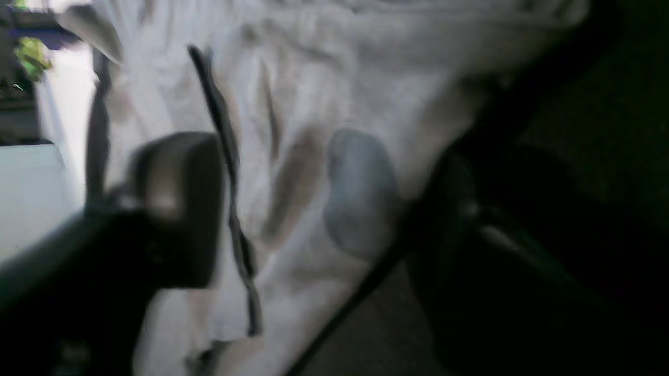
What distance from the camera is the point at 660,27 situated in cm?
7.7

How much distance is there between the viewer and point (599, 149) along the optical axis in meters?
0.087

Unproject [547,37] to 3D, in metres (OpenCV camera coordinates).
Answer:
(0.046, -0.032, 0.080)

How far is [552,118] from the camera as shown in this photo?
0.084 metres

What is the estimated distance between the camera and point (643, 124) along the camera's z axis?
81 millimetres

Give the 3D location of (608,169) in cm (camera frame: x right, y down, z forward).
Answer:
(6.3, -0.4, 8.6)

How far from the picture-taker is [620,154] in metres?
0.085

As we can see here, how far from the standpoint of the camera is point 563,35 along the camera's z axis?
0.265 ft

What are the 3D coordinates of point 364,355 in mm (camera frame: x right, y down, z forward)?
(12, 70, 151)

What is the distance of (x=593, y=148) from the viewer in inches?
3.46

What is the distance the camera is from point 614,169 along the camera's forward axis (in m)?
0.086

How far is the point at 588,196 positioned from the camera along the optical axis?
8.7 centimetres
